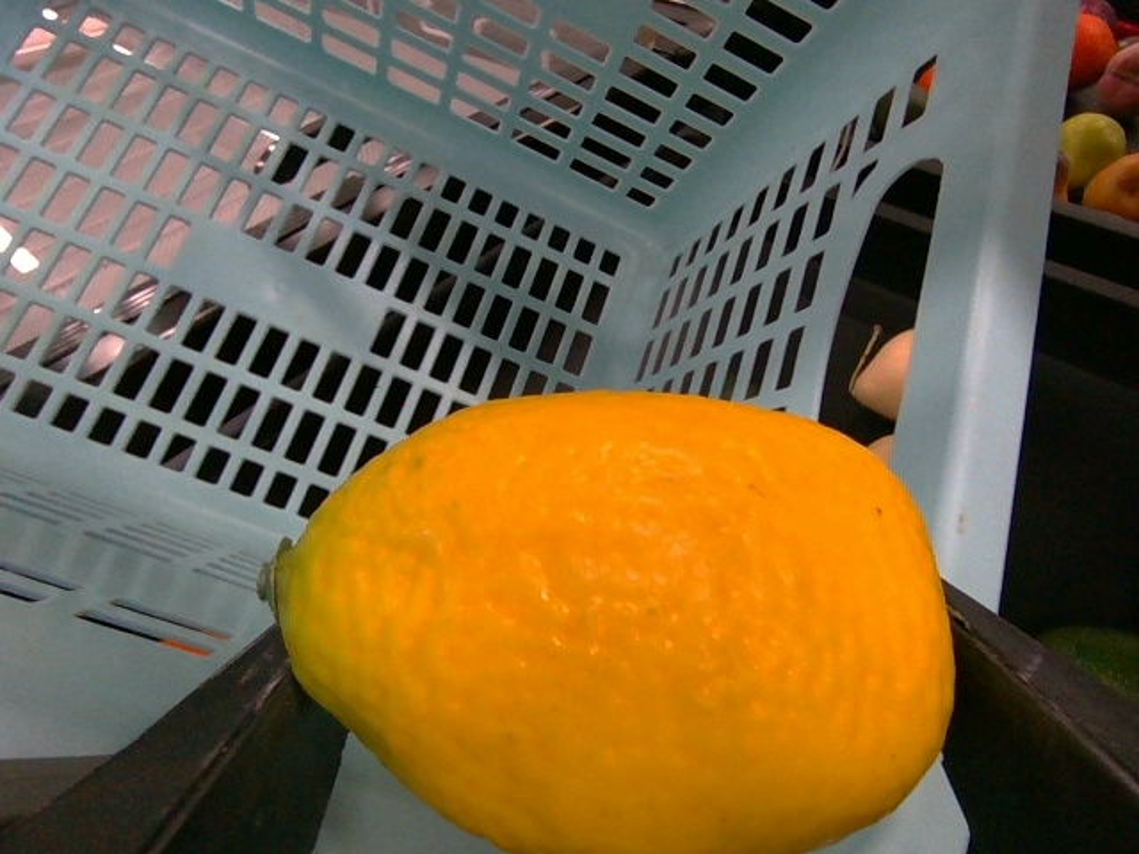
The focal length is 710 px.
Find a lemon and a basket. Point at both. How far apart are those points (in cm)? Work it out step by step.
Lemon: at (618, 621), depth ~ 6.4 cm
Basket: at (306, 226), depth ~ 30.9 cm
Gap in the image plane ~ 16.1 cm
Depth gap = 30.9 - 6.4 = 24.5 cm
Distance = sqrt(gap in the image plane**2 + depth gap**2) = sqrt(16.1**2 + 24.5**2) = 29.3 cm
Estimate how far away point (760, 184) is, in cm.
28.3
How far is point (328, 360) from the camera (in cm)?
30.3
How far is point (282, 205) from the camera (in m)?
0.305
